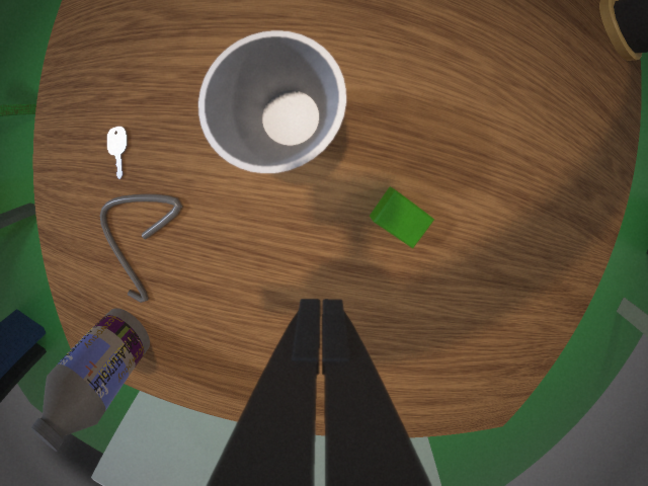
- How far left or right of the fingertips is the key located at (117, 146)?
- 7.1 in to the left
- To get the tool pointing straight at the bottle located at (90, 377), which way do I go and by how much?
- 8.1 in to the left and 3.6 in down
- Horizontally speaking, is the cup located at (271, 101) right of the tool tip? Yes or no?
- No
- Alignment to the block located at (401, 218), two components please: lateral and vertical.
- 2.2 in to the right and 1.1 in up
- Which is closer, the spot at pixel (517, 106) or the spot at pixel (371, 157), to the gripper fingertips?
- The spot at pixel (371, 157)
